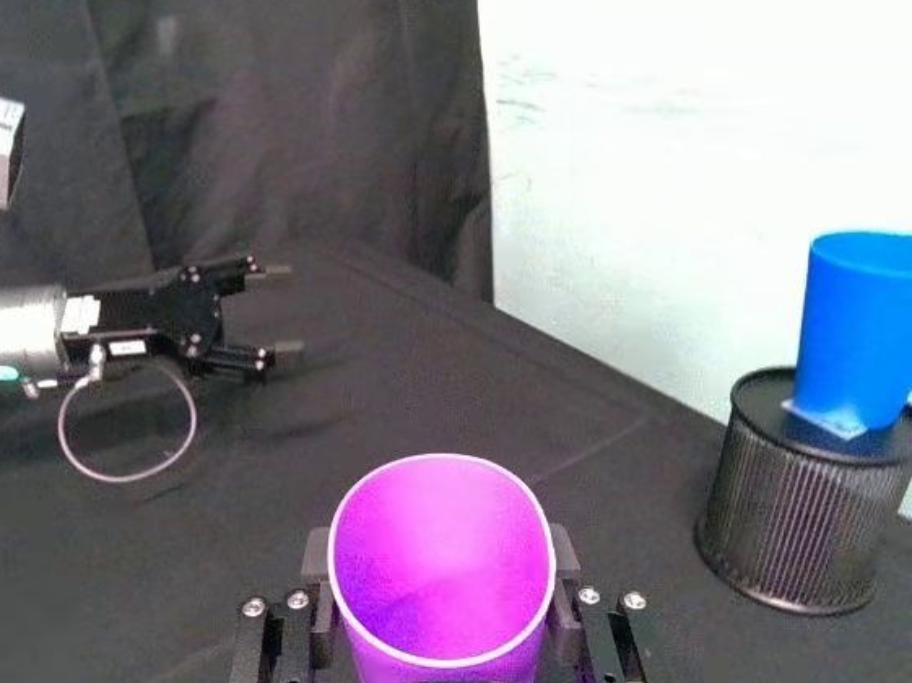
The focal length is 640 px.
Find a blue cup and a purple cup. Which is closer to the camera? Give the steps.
Blue cup: at (860, 332), depth ~ 27.8 cm
Purple cup: at (439, 568), depth ~ 16.9 cm
Compare the depths: 16.9 < 27.8
Closer to the camera: purple cup
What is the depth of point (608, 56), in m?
0.781
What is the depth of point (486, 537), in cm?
16.3
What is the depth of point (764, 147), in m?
0.642
